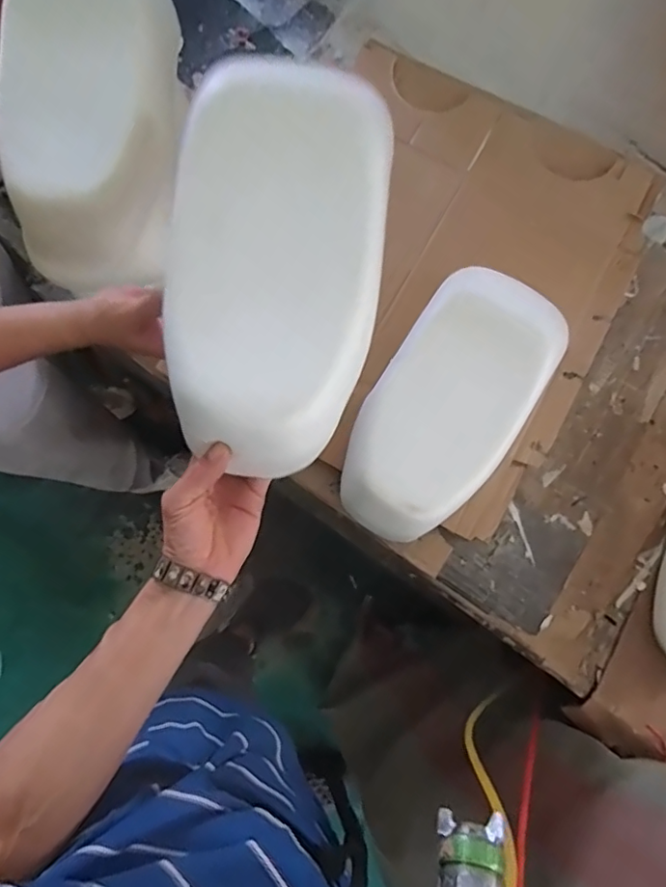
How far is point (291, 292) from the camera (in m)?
0.411
